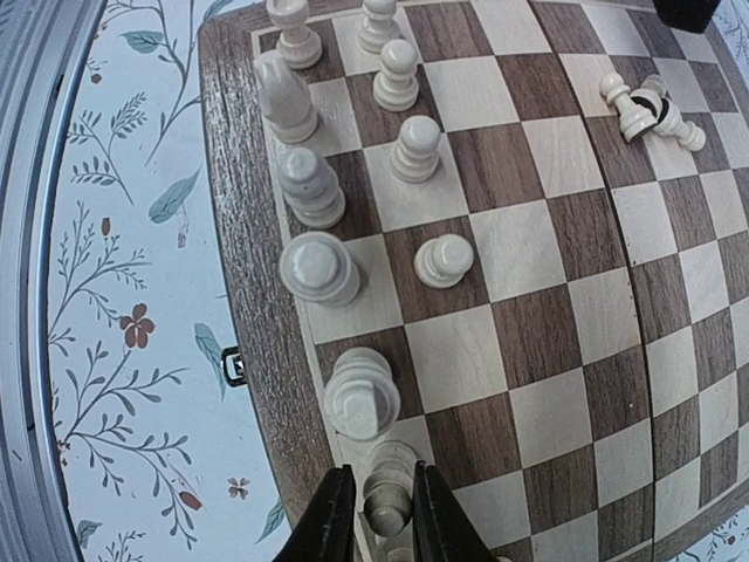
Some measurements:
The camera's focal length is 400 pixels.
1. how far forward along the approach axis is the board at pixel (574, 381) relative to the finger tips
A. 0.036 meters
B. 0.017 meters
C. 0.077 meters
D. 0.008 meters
A
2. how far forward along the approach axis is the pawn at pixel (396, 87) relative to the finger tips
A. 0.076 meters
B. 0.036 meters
A
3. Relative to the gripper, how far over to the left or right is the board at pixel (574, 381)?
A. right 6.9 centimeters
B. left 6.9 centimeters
A
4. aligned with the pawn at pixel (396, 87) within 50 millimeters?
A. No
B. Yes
A
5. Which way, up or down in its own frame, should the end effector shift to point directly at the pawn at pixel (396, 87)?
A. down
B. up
B
